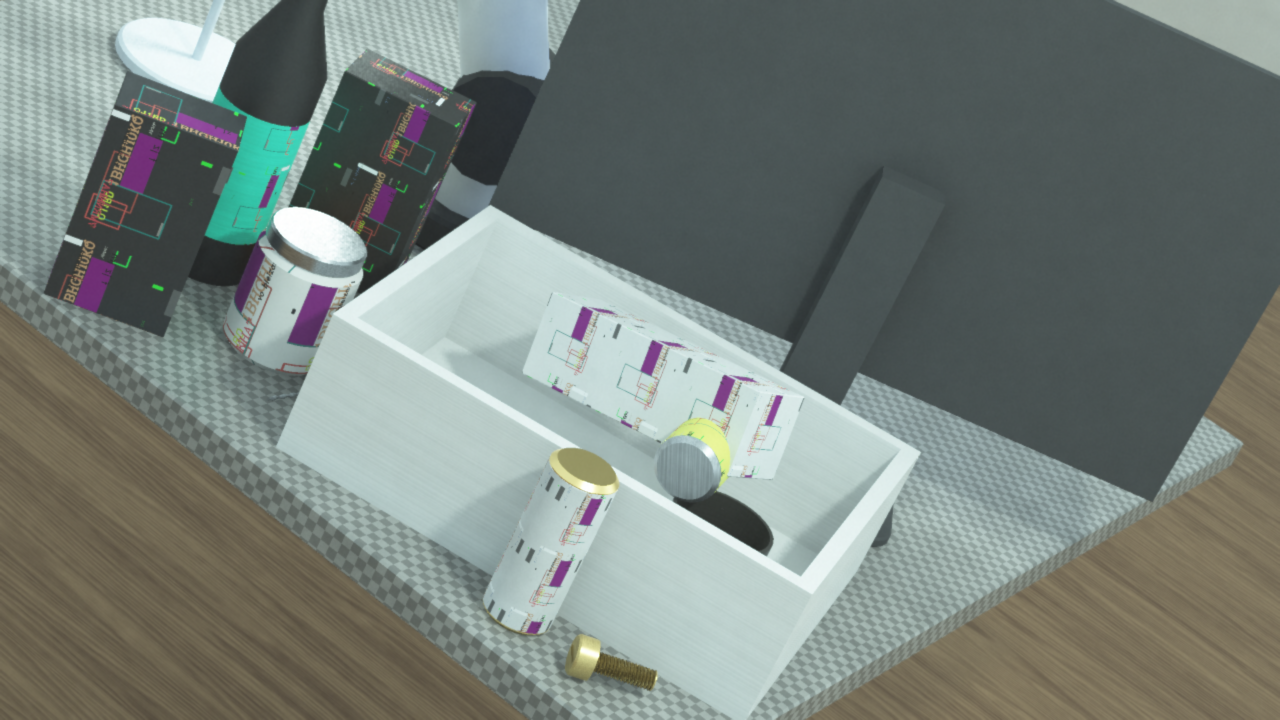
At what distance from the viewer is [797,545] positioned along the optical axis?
2.492 meters

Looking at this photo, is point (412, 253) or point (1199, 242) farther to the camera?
point (412, 253)

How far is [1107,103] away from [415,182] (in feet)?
1.822

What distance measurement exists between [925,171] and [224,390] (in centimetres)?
58.7

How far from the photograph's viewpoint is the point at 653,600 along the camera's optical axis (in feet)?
7.309

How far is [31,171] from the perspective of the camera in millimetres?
2503

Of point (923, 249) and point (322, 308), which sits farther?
point (923, 249)

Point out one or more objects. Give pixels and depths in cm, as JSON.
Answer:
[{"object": "box", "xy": [146, 204], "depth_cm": 231.1}, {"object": "can", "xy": [550, 541], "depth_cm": 217.4}]

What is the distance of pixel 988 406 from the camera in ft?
8.424

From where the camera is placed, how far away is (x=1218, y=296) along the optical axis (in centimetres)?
250.5

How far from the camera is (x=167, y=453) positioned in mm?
3527

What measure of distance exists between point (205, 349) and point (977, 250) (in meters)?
0.624

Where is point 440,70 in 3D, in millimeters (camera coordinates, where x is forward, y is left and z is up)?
(3023, 194, 281)

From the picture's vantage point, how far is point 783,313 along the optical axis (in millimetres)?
2552

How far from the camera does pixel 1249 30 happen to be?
5512 millimetres

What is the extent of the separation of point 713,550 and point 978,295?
43.8 centimetres

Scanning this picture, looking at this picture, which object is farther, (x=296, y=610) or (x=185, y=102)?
(x=296, y=610)

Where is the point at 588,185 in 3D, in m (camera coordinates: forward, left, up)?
(2.523, 0.042, 0.142)
